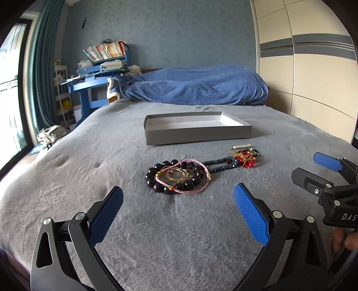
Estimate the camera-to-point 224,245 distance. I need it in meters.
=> 0.105
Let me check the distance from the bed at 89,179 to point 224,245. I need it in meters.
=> 0.225
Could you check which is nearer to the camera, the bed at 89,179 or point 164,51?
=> bed at 89,179
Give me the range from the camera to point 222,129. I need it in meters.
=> 0.330
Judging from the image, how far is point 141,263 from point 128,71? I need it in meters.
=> 1.877
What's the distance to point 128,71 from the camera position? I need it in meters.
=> 1.489
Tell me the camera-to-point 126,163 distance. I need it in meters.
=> 0.251
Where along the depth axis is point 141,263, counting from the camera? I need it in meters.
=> 0.090
